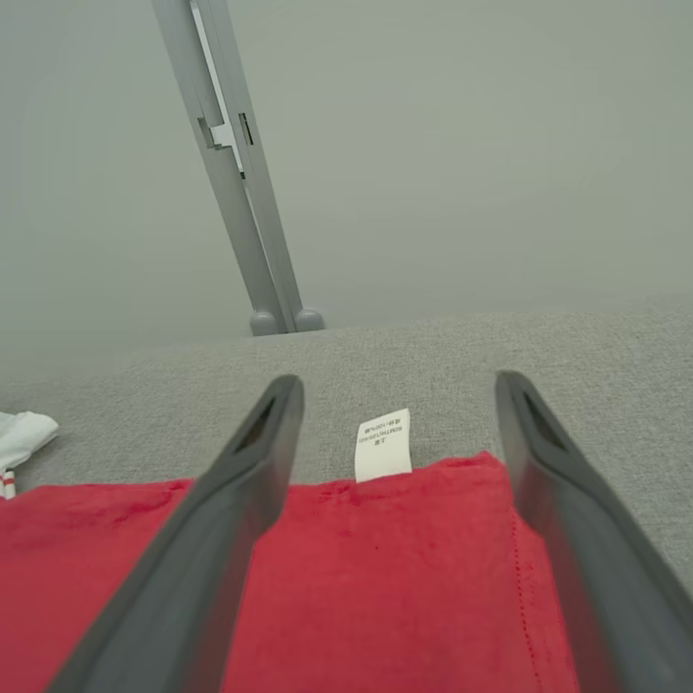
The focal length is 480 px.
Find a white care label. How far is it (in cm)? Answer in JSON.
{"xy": [383, 455], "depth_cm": 21.6}
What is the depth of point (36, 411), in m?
0.333
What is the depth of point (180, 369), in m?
0.360
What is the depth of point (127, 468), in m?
0.263
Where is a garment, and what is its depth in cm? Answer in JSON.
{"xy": [401, 609], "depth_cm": 17.3}
